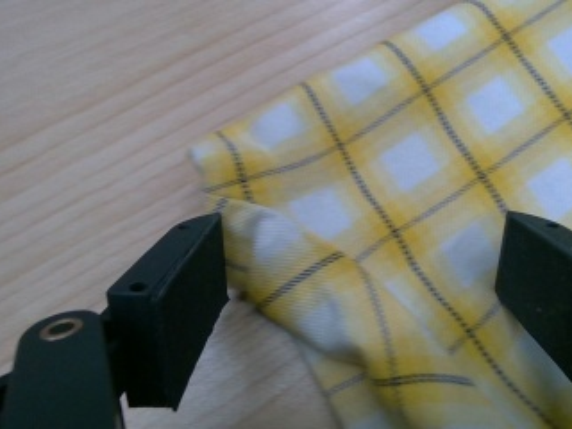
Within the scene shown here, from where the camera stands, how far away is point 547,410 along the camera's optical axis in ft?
0.256

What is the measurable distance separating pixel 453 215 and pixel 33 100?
0.524ft

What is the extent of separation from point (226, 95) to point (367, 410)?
0.113m

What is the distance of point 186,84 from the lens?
149 millimetres

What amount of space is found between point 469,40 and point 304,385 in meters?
0.127

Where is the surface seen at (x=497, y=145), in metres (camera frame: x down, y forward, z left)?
(-0.022, 0.119, -0.068)

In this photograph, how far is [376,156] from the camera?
123 mm

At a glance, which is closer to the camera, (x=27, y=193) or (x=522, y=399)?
(x=522, y=399)

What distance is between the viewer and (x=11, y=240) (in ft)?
0.432

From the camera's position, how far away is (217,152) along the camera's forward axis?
0.410 feet

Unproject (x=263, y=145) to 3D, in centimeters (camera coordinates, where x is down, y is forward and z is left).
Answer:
(-2.2, 12.5, 0.7)

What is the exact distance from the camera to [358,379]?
0.095 m

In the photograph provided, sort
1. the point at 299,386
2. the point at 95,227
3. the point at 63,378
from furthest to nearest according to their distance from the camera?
the point at 95,227 > the point at 299,386 > the point at 63,378

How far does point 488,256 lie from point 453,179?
27mm

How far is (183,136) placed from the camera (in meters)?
0.139

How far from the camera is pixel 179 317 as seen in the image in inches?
2.82

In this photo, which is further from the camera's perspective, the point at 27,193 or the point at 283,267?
the point at 27,193
